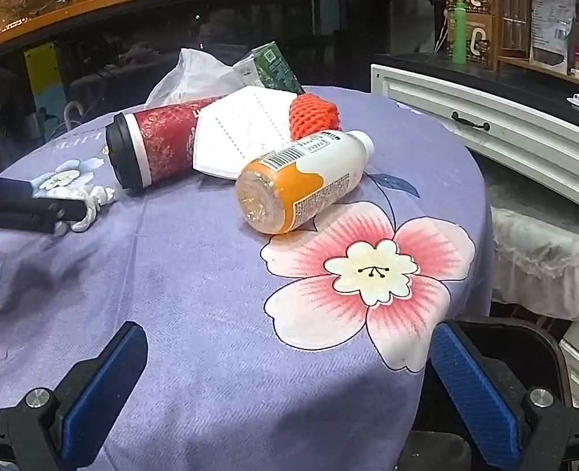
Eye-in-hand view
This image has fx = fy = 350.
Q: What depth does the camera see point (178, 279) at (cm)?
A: In camera coordinates, point (178, 279) has a depth of 23.9 cm.
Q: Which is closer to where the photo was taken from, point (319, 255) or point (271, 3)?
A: Between point (319, 255) and point (271, 3), the lens is nearest to point (319, 255).
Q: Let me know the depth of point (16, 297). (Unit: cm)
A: Point (16, 297) has a depth from the camera of 22.4 cm.
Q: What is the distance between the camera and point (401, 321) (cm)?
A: The distance between the lens and point (401, 321) is 19.5 cm.
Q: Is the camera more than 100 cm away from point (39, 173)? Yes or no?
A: No.
